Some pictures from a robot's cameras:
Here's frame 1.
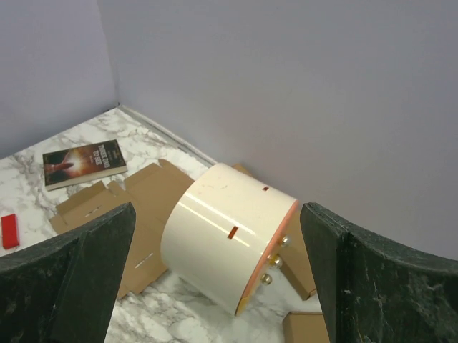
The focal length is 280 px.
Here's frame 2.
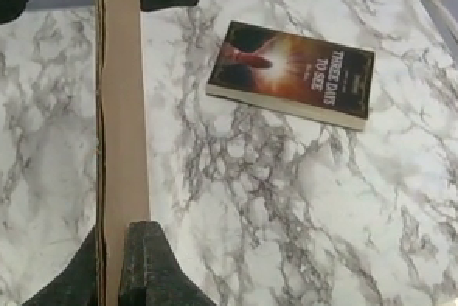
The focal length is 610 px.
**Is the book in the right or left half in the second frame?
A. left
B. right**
B

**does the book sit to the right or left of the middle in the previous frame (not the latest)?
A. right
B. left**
B

